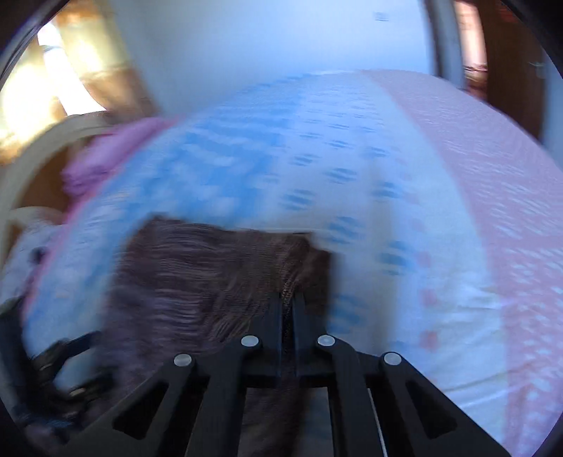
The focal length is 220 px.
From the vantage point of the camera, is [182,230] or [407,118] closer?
[182,230]

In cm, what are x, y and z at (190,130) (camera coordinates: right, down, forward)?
(-32.5, -39.2, 63.8)

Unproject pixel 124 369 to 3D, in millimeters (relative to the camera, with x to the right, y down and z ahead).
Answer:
(-139, 112, 126)

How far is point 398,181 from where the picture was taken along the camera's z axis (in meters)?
0.195

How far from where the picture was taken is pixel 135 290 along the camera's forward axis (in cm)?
15.8

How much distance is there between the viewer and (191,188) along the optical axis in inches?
12.63

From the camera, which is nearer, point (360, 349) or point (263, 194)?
point (360, 349)

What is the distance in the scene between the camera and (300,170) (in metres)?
0.248

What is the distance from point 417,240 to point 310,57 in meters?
1.902

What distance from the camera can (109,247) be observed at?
0.303 metres

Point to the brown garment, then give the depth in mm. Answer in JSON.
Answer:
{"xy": [196, 281], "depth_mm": 158}

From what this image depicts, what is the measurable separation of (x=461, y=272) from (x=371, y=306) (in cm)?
7.8

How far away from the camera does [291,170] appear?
0.254 meters

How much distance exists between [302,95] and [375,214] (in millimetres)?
520

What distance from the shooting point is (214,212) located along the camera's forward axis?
0.247 m

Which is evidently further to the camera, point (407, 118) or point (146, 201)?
point (146, 201)

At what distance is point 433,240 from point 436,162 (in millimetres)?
125

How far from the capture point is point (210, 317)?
0.457 feet
